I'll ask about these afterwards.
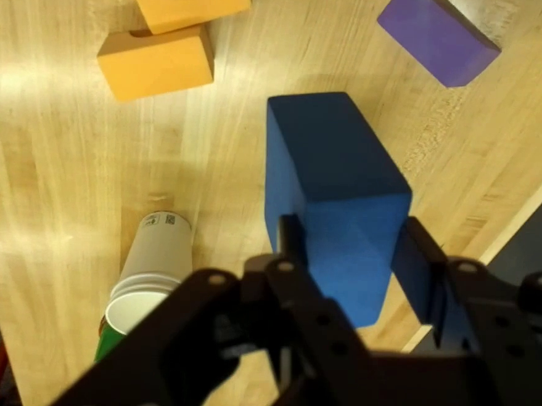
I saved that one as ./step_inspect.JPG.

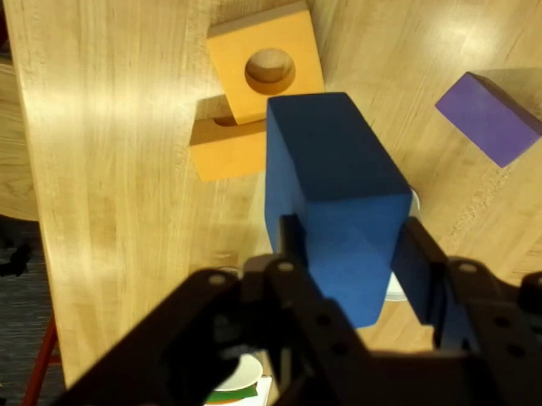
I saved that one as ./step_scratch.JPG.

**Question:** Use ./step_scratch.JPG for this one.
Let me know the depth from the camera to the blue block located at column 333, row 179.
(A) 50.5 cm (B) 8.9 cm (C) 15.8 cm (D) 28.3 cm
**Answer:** (C) 15.8 cm

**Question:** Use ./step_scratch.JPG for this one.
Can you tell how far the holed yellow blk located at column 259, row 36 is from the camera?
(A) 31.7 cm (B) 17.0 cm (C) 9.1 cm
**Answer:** (A) 31.7 cm

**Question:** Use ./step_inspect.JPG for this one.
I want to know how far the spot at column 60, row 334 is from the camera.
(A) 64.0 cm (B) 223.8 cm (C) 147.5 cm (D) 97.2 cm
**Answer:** (A) 64.0 cm

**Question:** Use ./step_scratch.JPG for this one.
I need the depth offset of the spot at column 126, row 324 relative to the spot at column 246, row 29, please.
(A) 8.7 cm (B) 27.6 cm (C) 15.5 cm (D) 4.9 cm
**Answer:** (B) 27.6 cm

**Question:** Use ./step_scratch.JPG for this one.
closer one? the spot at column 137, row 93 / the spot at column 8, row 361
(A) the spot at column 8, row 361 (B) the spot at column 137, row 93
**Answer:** (B) the spot at column 137, row 93

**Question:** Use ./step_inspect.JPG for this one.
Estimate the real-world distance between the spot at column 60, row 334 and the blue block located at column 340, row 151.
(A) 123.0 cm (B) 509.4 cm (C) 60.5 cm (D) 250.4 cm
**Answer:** (C) 60.5 cm

